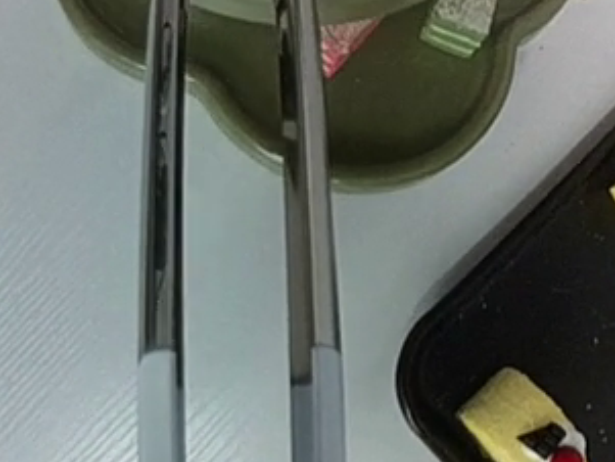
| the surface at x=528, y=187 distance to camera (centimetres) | 35.0 |
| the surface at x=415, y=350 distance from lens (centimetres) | 31.3 |
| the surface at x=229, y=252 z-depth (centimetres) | 33.2 |
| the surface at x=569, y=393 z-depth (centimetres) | 34.2 |
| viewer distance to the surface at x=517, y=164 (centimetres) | 35.0 |
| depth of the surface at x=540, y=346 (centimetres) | 34.2 |
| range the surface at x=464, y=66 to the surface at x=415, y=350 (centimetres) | 14.4 |
